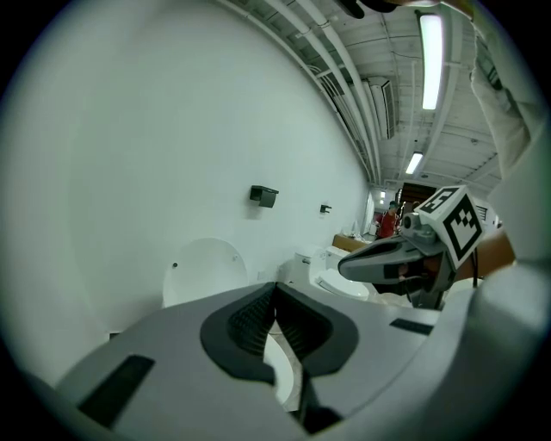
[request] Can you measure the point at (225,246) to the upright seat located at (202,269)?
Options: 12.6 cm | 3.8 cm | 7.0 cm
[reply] 12.6 cm
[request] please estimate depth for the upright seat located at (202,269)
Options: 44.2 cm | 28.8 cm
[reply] 44.2 cm
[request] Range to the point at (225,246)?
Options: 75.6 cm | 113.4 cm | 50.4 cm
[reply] 50.4 cm
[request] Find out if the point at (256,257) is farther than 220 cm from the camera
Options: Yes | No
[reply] No
